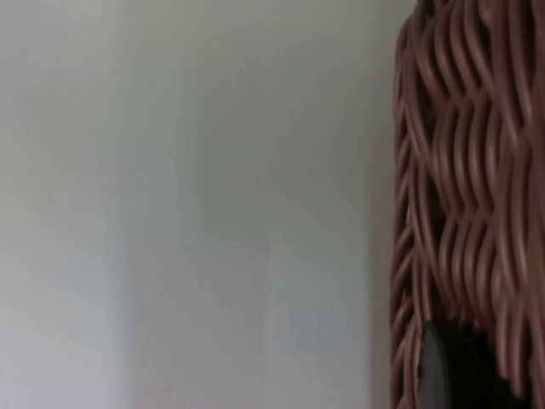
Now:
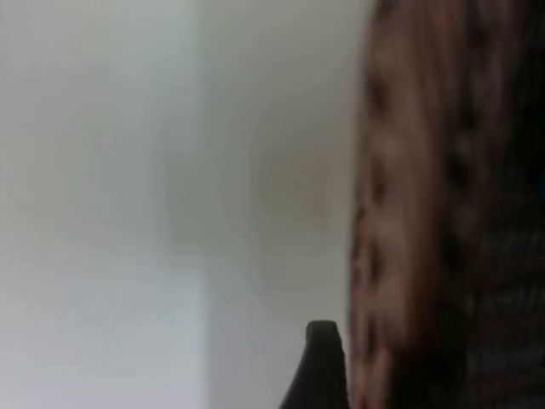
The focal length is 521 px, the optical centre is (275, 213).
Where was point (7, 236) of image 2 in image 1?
[16, 220]
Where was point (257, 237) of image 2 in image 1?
[228, 232]
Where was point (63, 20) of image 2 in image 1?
[73, 45]
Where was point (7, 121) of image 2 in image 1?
[22, 125]
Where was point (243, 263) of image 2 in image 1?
[215, 254]
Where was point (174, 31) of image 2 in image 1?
[163, 58]
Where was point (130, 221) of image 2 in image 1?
[120, 213]
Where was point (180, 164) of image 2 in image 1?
[164, 167]
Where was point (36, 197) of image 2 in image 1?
[42, 189]
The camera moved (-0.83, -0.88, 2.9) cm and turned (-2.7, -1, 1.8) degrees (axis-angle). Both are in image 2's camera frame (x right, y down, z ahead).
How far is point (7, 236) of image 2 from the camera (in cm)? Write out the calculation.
Same point in image 1: (16, 220)
Lens distortion: small
Corrected for the turn = (16, 220) rotated by (2.7, 1, -1.8) degrees = (27, 203)
Shift in y = 203 - 236 = -33 px
Pixels from centre = 203 - 213 = -10 px
Depth = (focal length * move down - pixels from centre * move ahead) / shift = (521 * (-0.88) - (-10) * 2.9) / (-33) = (-458.48 - (-29)) / (-33) = -429.48 / (-33) = 13.0 cm
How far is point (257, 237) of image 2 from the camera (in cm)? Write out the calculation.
Same point in image 1: (228, 232)
Lens distortion: small
Corrected for the turn = (228, 232) rotated by (2.7, 1, -1.8) degrees = (237, 209)
Shift in y = 209 - 237 = -28 px
Pixels from centre = 209 - 213 = -4 px
Depth = (focal length * move down - pixels from centre * move ahead) / shift = (521 * (-0.88) - (-4) * 2.9) / (-28) = (-458.48 - (-11.6)) / (-28) = -446.88 / (-28) = 16.0 cm
